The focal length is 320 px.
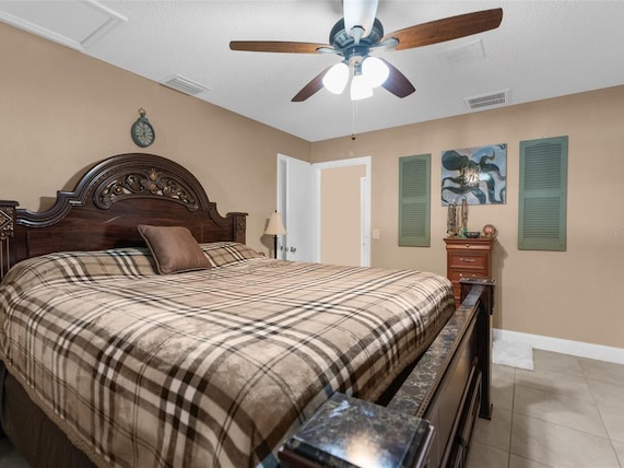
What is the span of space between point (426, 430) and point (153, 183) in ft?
9.18

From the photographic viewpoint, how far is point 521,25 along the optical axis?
2.12m

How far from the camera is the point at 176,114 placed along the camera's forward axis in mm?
3025

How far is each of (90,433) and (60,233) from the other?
1682 mm

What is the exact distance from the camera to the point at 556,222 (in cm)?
330

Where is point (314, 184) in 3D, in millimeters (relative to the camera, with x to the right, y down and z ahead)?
(28, -759, 4919)

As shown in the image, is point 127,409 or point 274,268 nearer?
point 127,409

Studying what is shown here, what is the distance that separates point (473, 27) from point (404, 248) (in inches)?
113

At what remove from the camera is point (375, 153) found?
14.3 ft

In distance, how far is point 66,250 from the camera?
7.09ft

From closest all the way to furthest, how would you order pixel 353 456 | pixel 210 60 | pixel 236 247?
pixel 353 456, pixel 210 60, pixel 236 247

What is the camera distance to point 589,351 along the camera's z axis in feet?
10.3

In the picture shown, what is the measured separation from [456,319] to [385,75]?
4.52ft

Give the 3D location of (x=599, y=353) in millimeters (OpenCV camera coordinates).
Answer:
(2668, 1113, 3100)

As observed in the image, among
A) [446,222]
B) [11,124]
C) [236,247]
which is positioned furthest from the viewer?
[446,222]

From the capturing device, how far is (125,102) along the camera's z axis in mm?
2637

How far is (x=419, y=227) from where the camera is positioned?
13.3ft

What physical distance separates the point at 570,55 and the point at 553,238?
1.68 m

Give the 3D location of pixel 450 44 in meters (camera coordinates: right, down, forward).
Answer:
(0.98, -1.34, 2.32)

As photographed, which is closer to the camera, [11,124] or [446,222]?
[11,124]

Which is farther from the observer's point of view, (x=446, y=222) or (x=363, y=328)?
(x=446, y=222)

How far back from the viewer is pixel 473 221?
3.72 meters

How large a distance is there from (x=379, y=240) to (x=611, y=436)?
9.16 ft
